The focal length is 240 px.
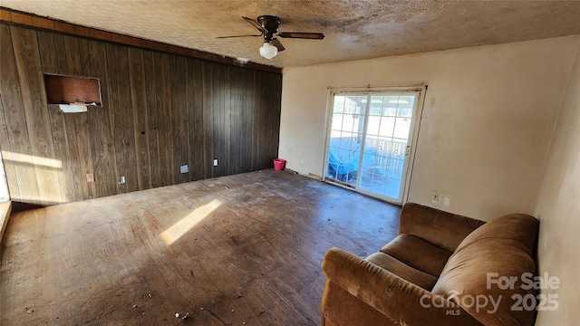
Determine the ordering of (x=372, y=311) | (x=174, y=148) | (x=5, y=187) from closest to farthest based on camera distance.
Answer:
1. (x=372, y=311)
2. (x=5, y=187)
3. (x=174, y=148)

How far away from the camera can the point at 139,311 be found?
1715mm

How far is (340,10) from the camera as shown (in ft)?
7.38

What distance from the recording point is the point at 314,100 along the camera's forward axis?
16.5 ft

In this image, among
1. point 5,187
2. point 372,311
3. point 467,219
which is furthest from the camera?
point 5,187

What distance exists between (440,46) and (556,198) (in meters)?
2.43

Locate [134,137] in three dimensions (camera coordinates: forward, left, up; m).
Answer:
(3.85, 2.46, 0.41)

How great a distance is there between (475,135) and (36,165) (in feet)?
18.6

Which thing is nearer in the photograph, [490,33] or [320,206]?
[490,33]

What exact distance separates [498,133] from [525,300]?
2726mm

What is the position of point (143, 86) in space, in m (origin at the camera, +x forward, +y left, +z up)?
(3.80, 2.29, 1.20)

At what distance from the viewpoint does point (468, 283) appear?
106cm

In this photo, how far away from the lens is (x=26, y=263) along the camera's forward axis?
7.05 feet

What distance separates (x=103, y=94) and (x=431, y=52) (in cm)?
469

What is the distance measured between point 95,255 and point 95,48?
9.03 feet

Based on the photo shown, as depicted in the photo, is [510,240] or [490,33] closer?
[510,240]

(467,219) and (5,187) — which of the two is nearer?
(467,219)

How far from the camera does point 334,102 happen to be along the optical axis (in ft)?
15.6

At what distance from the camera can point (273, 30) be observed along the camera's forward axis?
2.59m

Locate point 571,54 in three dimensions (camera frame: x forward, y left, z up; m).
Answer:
(2.46, -2.85, 1.10)

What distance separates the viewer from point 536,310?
0.96 m

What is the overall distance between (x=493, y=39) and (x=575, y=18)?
2.22ft

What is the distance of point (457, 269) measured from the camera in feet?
4.15
